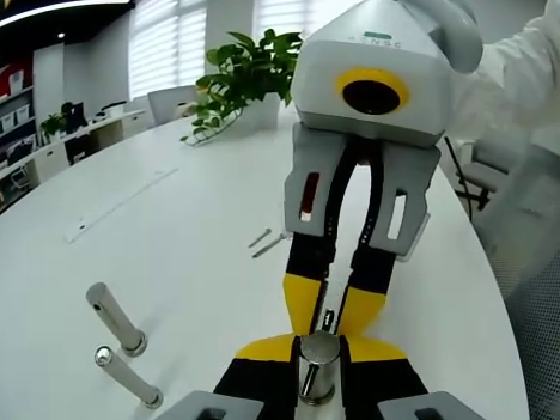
With the spot at x=490, y=305 set to zero depth, the spot at x=244, y=31 sits at 2017 mm.
